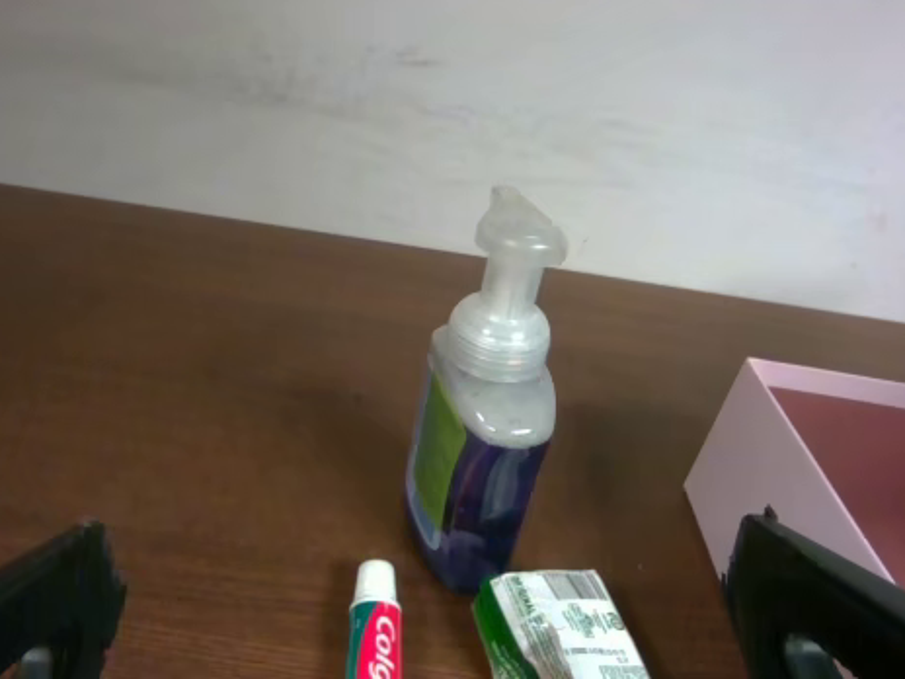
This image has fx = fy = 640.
(1) If a spotlight sweeping sideways lit the green packet near [554, 633] first and then the toothpaste tube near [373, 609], which way was it moving, right or left?
Solution: Left
(2) Sliding the toothpaste tube away from the green packet near [554, 633]? Push it right or left, as the camera sees it?
Solution: Left
